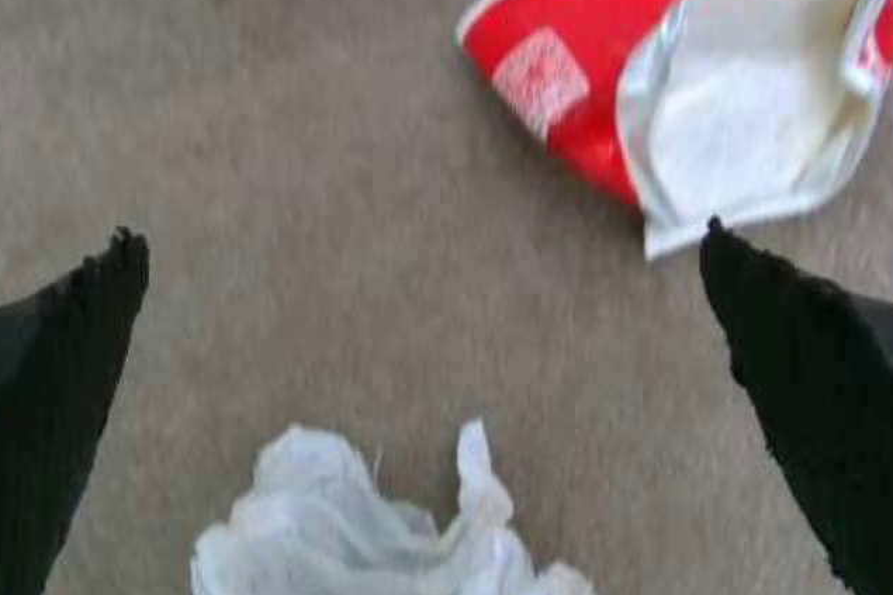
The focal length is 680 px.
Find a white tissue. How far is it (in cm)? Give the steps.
Position in the image: (332, 592)
Edges: (193, 562), (530, 562)
Size in the image = 530 - 193 = 337 px
Actual size ≈ 9.4 cm
Distance from the camera = focal length * actual size / size in the image = 680 * 9.4 / 337 = 19.0 cm
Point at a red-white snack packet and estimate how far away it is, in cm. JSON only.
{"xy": [708, 65], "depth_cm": 23.5}
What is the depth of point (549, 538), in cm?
21.7
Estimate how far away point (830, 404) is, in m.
0.090
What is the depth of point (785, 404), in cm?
9.9
